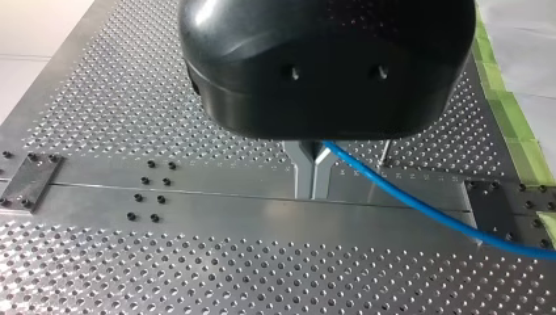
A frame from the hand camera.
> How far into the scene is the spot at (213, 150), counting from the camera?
599 millimeters
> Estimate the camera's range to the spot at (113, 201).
534 millimeters
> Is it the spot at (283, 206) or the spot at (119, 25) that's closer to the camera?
the spot at (283, 206)
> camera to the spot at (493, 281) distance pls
471 millimeters
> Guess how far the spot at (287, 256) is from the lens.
487 millimeters
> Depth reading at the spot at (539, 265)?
485 millimeters
